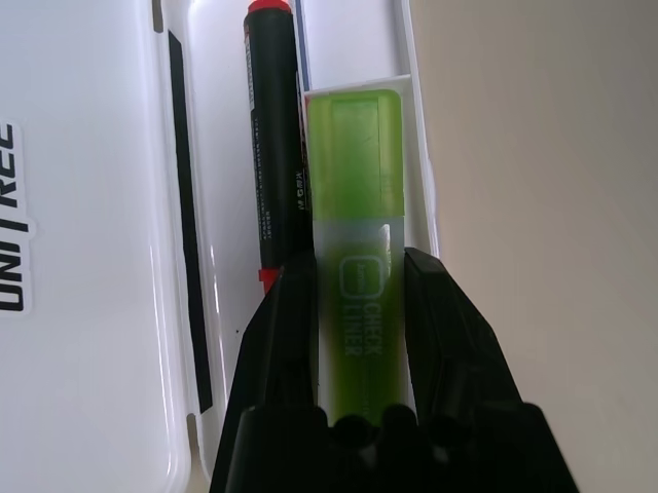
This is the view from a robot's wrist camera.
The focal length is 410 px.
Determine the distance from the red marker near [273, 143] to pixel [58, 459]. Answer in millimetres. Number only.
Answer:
113
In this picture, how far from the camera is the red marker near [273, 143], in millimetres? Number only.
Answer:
136
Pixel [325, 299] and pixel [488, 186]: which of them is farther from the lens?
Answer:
pixel [488, 186]
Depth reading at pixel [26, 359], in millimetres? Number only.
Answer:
109
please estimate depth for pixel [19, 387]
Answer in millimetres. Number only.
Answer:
107
